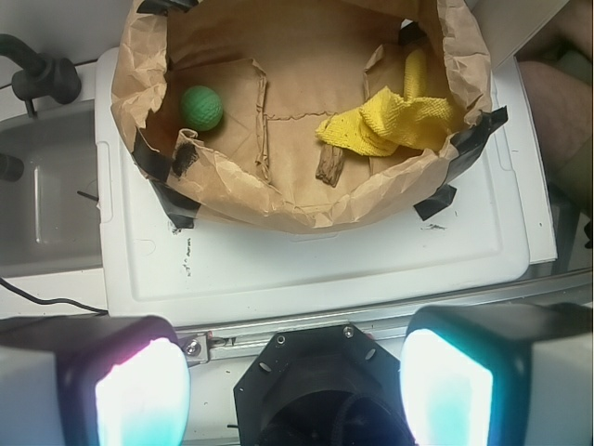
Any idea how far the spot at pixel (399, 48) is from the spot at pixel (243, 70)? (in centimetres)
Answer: ~15.6 centimetres
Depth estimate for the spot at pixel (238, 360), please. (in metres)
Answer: The camera is 0.281 metres from the spot at pixel (238, 360).
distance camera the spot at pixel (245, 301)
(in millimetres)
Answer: Its depth is about 286 millimetres.
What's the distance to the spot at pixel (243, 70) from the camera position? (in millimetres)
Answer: 299 millimetres from the camera.
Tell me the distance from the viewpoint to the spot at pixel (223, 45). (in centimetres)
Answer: Around 29.4 centimetres.
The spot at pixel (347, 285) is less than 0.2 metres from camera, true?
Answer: no
